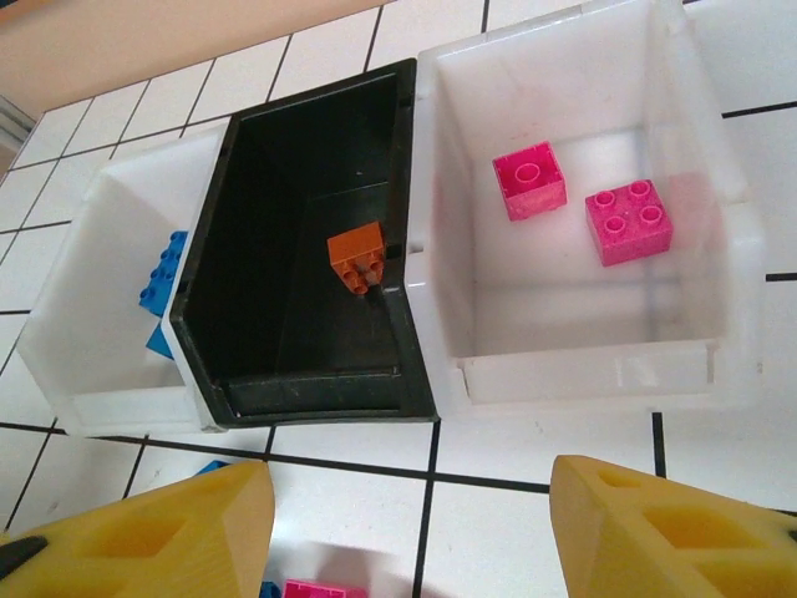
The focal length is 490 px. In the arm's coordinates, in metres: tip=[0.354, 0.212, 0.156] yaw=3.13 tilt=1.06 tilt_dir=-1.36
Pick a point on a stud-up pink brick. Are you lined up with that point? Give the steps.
Stud-up pink brick: pixel (627, 217)
Going straight down, the gripper lands at: (539, 551)
Gap right in the image ~ 0.068 m
Gap up in the image ~ 0.138 m
Image right, in the arm's axes = (cos(yaw), sin(yaw)) = (cos(3.13), sin(3.13)) = (-1.000, 0.012)
Image up, in the arm's axes = (-sin(yaw), cos(yaw)) = (-0.012, -1.000)
Move = gap right * image right + gap up * image up = 0.068 * (-1.000, 0.012) + 0.138 * (-0.012, -1.000) = (-0.070, -0.137) m
New position = tip + move = (0.354, 0.212) + (-0.070, -0.137) = (0.284, 0.075) m
Length of the move = sqrt((-0.070)**2 + (-0.137)**2) = 0.154 m
Lined up (within 0.02 m)? 0.154 >= 0.02, so no
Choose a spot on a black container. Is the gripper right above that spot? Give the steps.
Black container: pixel (280, 345)
Going straight down, the gripper lands at: (539, 551)
Gap right in the image ~ -0.134 m
Gap up in the image ~ 0.117 m
Image right, in the arm's axes = (cos(yaw), sin(yaw)) = (cos(3.13), sin(3.13)) = (-1.000, 0.012)
Image up, in the arm's axes = (-sin(yaw), cos(yaw)) = (-0.012, -1.000)
Move = gap right * image right + gap up * image up = -0.134 * (-1.000, 0.012) + 0.117 * (-0.012, -1.000) = (0.133, -0.119) m
New position = tip + move = (0.354, 0.212) + (0.133, -0.119) = (0.487, 0.093) m
Length of the move = sqrt(0.133**2 + (-0.119)**2) = 0.178 m
Lined up (within 0.02 m)? 0.178 >= 0.02, so no
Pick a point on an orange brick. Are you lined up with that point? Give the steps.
Orange brick: pixel (355, 249)
Going straight down, the gripper lands at: (539, 551)
Gap right in the image ~ -0.068 m
Gap up in the image ~ 0.148 m
Image right, in the arm's axes = (cos(yaw), sin(yaw)) = (cos(3.13), sin(3.13)) = (-1.000, 0.012)
Image up, in the arm's axes = (-sin(yaw), cos(yaw)) = (-0.012, -1.000)
Move = gap right * image right + gap up * image up = -0.068 * (-1.000, 0.012) + 0.148 * (-0.012, -1.000) = (0.066, -0.149) m
New position = tip + move = (0.354, 0.212) + (0.066, -0.149) = (0.420, 0.063) m
Length of the move = sqrt(0.066**2 + (-0.149)**2) = 0.163 m
Lined up (within 0.02 m)? 0.163 >= 0.02, so no
